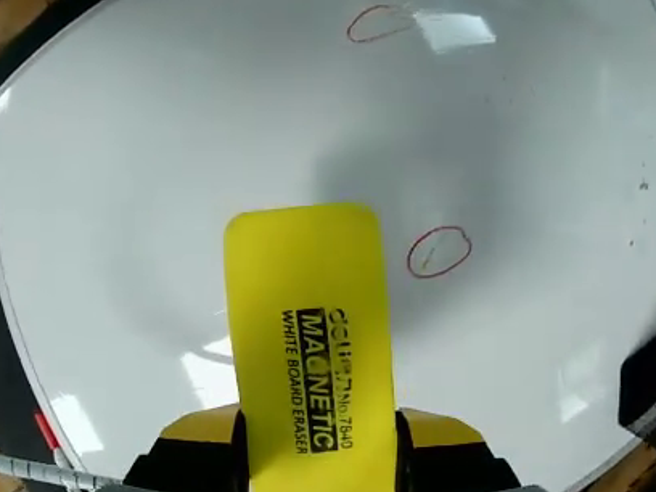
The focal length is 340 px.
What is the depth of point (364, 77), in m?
0.19
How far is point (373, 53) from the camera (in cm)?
18.7
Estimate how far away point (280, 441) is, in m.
0.09
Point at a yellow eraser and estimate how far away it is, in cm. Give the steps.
Position in the image: (304, 269)
Edge pixels: (237, 373), (390, 361)
Apparent size = sqrt((390 - 237)^2 + (373 - 361)^2) = 153 px
Physical size ≈ 4.5 cm
Distance from the camera = focal length * physical size / apparent size = 340 * 4.5 / 153 = 10.0 cm
